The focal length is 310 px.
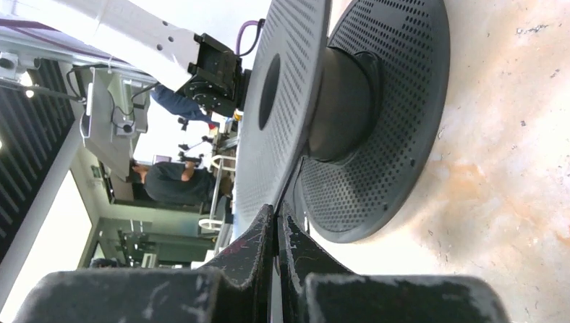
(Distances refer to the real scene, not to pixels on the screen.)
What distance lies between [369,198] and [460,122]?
7.4 centimetres

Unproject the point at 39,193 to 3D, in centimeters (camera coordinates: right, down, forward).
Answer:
(-266.5, 34.1, 335.8)

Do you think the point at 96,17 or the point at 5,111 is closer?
the point at 96,17

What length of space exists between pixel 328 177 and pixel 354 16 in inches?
5.55

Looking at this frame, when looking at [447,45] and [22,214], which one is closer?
[447,45]

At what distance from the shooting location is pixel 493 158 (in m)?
0.118

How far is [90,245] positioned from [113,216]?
449mm

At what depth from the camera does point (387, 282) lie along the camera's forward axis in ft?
0.105

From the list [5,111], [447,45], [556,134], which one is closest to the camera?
[556,134]

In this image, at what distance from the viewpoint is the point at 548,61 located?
10.3cm

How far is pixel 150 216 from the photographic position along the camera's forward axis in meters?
4.348

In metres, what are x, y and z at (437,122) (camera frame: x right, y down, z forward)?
(0.073, -0.019, 0.149)

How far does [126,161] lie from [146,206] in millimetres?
3572

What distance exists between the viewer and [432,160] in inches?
5.94

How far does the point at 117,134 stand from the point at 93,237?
398.7cm

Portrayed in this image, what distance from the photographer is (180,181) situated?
264.6 centimetres

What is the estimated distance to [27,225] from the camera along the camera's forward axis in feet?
10.342

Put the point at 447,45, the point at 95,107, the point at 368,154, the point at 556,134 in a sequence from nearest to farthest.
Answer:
the point at 556,134
the point at 447,45
the point at 368,154
the point at 95,107

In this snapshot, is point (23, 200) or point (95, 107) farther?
point (23, 200)

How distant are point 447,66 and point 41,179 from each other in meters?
4.340

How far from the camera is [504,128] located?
115mm

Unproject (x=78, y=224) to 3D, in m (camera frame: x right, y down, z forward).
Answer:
(-2.607, 0.799, 3.907)

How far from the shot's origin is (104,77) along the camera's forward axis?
776 mm
